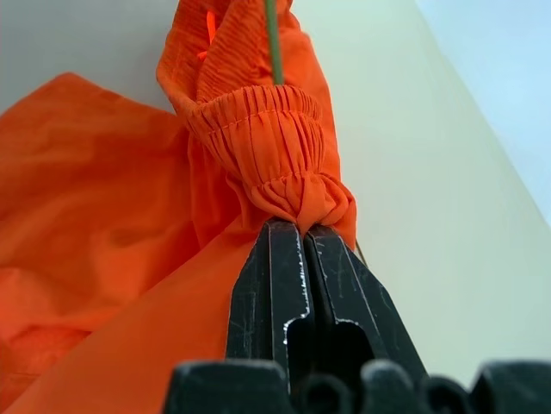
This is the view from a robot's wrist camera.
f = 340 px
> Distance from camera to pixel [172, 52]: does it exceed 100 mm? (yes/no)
Yes.
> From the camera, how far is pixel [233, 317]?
Roughly 60 mm from the viewpoint.
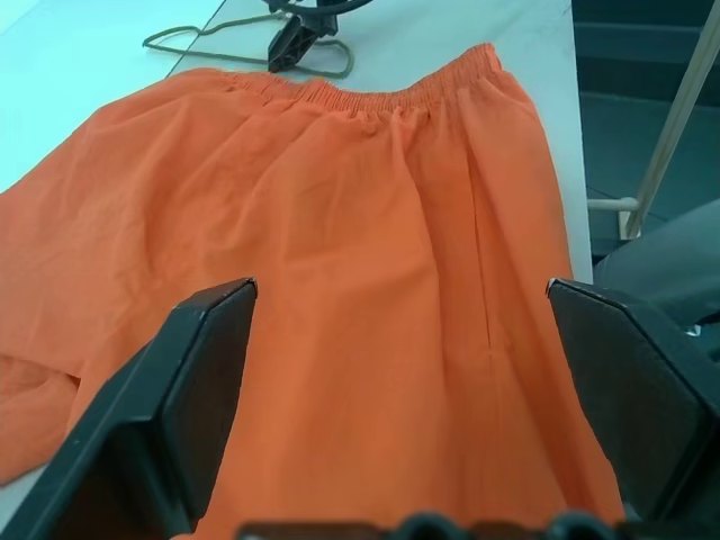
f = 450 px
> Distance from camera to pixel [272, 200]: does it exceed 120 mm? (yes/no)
Yes.
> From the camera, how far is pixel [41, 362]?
Roughly 241 mm from the viewpoint.
